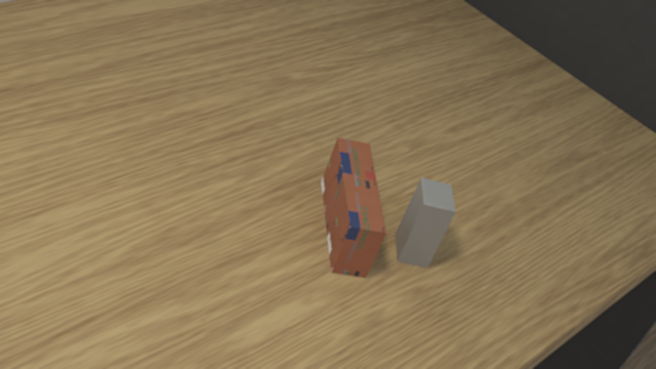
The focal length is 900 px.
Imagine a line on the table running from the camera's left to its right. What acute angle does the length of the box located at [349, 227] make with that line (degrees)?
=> roughly 85 degrees
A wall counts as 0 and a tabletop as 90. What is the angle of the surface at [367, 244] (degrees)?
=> roughly 0 degrees
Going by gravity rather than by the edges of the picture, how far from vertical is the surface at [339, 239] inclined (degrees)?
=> roughly 1 degree
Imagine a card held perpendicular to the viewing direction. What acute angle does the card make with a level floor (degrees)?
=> roughly 53 degrees
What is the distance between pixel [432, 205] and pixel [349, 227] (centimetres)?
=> roughly 9.3 cm
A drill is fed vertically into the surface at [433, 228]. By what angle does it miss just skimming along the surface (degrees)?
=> roughly 0 degrees
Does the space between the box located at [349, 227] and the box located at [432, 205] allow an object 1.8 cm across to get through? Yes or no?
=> yes
